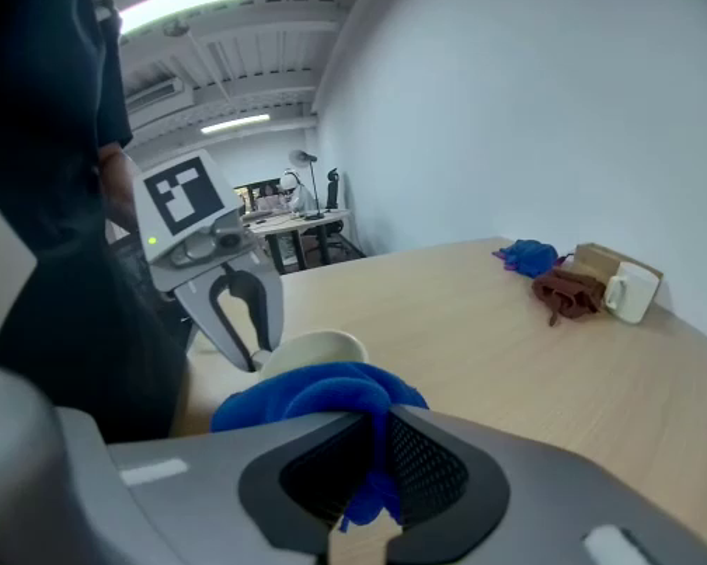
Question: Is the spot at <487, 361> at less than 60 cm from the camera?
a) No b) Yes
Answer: b)

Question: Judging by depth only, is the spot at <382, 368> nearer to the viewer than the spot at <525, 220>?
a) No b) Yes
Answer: b)

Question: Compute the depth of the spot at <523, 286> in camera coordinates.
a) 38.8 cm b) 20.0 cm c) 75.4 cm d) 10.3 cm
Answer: a)

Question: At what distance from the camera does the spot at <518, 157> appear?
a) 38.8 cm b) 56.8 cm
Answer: b)

